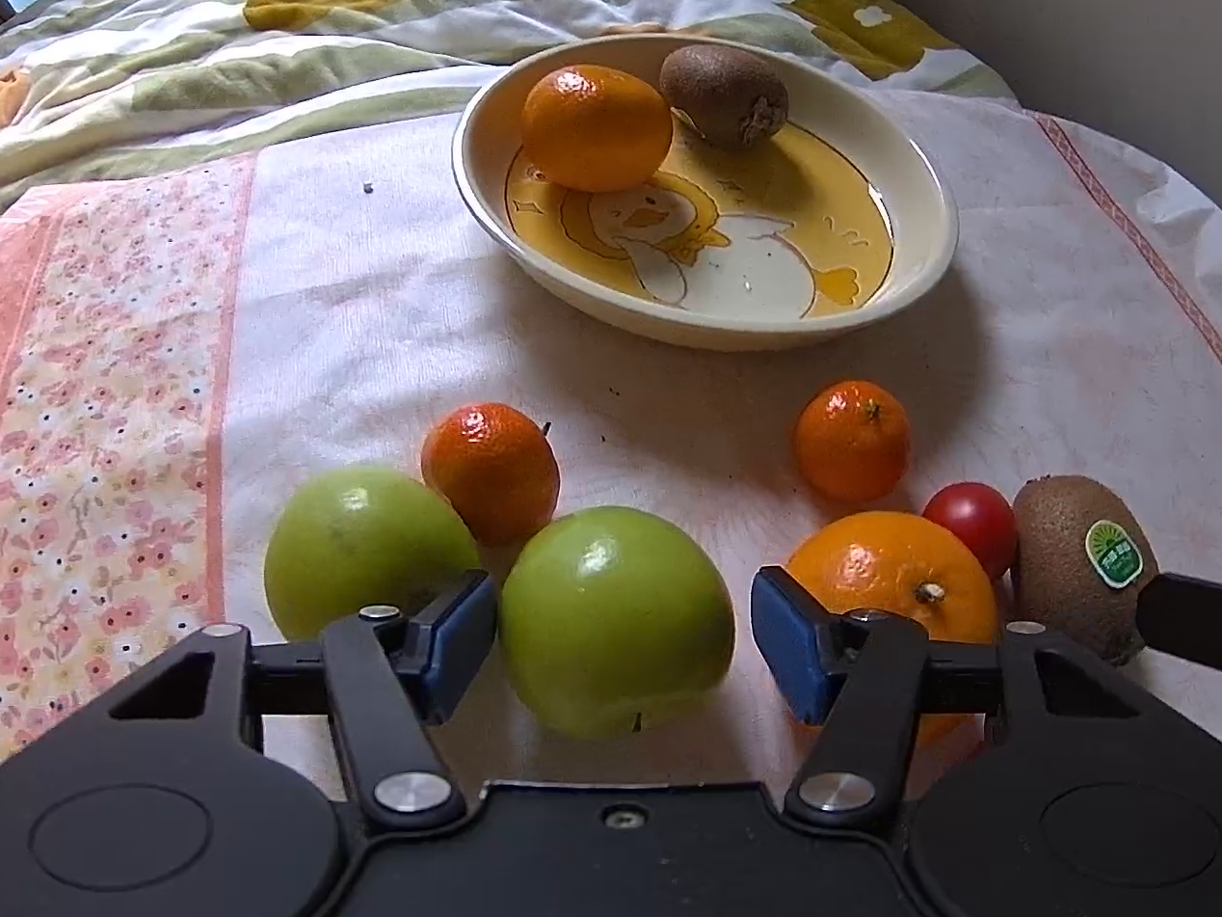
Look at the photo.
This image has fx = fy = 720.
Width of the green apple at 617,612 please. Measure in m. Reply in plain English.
The width of the green apple at 617,612 is 0.045 meters.
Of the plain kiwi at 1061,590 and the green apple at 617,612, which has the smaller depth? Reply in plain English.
The plain kiwi at 1061,590 and the green apple at 617,612 differ in depth, and the closer of them is the green apple.
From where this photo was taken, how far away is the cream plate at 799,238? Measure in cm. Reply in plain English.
In camera coordinates, the cream plate at 799,238 has a depth of 27.9 centimeters.
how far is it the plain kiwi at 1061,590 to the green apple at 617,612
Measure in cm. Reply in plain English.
Measured in 3D, the distance from the plain kiwi at 1061,590 to the green apple at 617,612 is 13.6 centimeters.
